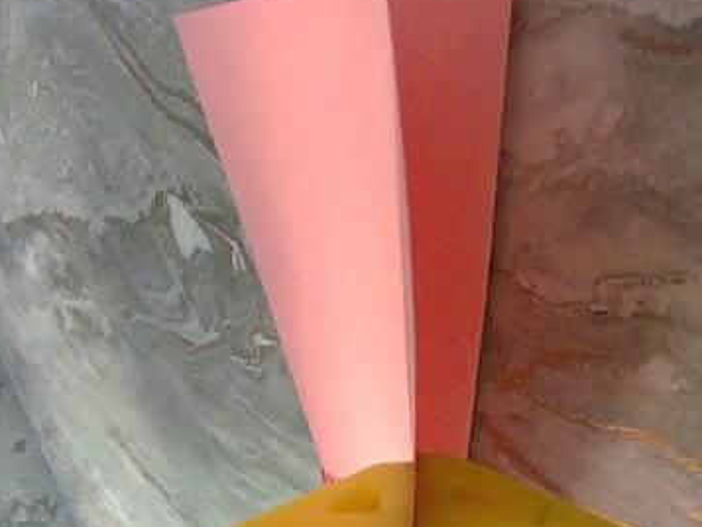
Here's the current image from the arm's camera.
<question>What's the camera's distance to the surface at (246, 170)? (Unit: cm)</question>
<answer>13.5 centimetres.</answer>
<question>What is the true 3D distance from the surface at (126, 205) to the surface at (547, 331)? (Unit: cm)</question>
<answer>16.4 centimetres.</answer>
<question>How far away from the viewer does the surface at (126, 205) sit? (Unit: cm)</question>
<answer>23.9 centimetres.</answer>
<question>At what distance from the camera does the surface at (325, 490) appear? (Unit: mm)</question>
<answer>85 millimetres.</answer>
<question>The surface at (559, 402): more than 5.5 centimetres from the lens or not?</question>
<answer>Yep.</answer>
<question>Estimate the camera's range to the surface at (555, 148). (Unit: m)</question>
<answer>0.094 metres.</answer>
